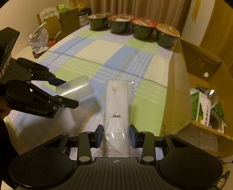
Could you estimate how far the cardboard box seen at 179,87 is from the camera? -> 19.2 cm
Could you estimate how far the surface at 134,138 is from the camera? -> 10.1 cm
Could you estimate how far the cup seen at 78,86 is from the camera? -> 20.0 cm
